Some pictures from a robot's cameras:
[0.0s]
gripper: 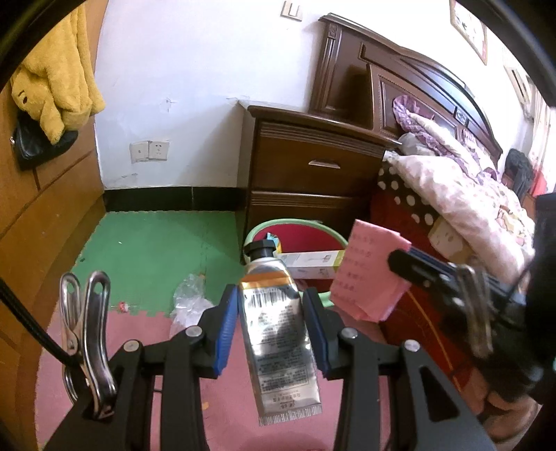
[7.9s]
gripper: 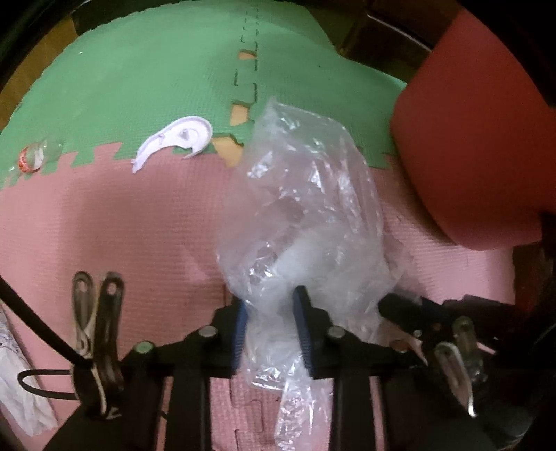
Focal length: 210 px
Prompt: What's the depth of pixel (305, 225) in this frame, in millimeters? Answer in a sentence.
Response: It's 139 mm away.

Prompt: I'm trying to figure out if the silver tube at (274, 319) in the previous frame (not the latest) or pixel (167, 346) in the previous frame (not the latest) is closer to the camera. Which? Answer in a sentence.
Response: Pixel (167, 346) in the previous frame (not the latest) is nearer the lens.

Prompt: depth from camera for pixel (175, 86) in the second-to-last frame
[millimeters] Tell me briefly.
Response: Depth: 608 mm.

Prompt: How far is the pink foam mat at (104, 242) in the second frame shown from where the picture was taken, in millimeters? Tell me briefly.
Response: About 129 mm from the camera.

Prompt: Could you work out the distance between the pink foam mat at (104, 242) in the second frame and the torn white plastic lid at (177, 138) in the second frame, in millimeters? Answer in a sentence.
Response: It's about 104 mm.

